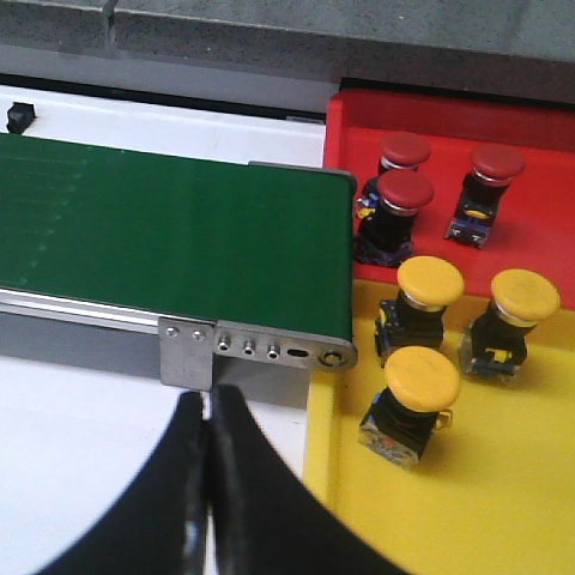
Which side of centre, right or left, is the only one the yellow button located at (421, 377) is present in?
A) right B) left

A)

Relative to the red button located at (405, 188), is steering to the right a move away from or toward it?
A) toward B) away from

A)

